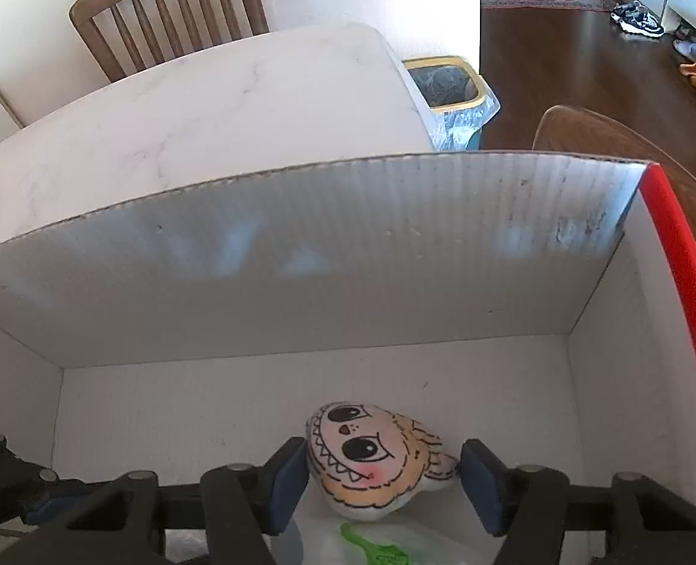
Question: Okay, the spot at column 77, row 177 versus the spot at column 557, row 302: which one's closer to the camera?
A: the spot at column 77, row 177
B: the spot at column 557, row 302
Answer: B

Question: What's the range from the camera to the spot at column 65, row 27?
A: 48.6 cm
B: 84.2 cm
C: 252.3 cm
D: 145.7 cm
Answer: B

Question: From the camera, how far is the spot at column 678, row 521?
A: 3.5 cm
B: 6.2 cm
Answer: B

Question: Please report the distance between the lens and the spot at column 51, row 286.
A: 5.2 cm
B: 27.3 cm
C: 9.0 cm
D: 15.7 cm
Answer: D

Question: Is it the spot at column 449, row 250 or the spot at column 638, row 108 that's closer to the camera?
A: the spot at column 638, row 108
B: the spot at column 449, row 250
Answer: B

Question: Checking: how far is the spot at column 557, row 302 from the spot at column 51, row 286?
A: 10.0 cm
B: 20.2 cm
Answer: B

